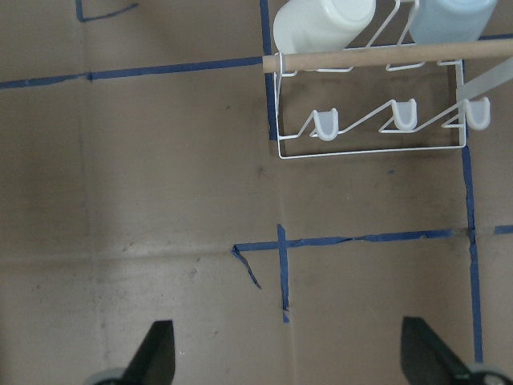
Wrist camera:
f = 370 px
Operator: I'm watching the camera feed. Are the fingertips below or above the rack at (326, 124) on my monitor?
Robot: below
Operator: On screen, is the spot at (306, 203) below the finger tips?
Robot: no
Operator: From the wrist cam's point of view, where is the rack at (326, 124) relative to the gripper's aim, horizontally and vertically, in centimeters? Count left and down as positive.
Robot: (-4.5, -9.7)
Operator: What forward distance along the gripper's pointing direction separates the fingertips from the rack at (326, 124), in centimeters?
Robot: 16.7
